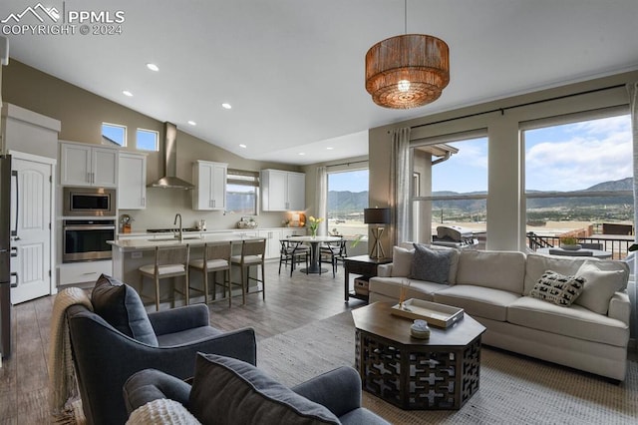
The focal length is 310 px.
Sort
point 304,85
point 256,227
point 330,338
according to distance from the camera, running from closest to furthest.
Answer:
point 330,338 → point 304,85 → point 256,227

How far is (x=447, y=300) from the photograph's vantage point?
3.31 metres

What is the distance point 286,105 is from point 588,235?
4449mm

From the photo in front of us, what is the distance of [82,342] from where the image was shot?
1.32 m

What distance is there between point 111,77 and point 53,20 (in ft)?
3.72

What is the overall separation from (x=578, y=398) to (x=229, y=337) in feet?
8.29

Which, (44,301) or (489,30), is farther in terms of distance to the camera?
(44,301)

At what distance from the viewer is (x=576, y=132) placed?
363cm

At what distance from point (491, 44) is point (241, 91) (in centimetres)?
347

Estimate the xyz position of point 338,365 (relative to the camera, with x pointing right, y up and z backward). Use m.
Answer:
(0.17, -1.33, -2.71)

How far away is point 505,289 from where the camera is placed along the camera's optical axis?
3465mm

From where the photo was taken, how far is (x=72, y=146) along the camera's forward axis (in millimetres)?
5270

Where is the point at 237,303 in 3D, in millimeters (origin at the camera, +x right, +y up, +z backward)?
(-1163, -1305, -4477)

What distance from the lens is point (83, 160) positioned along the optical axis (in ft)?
17.6

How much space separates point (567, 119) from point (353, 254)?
209 inches

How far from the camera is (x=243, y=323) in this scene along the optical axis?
3709mm

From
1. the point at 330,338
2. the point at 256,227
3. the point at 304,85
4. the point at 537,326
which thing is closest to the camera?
the point at 537,326

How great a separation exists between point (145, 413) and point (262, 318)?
327 centimetres

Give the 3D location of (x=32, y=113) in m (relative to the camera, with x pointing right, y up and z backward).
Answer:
(-4.24, 1.47, -4.63)

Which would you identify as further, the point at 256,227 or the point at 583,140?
the point at 256,227

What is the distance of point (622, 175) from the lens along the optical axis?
11.1 feet

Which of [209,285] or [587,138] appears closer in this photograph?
[587,138]

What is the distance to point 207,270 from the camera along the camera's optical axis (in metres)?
4.15
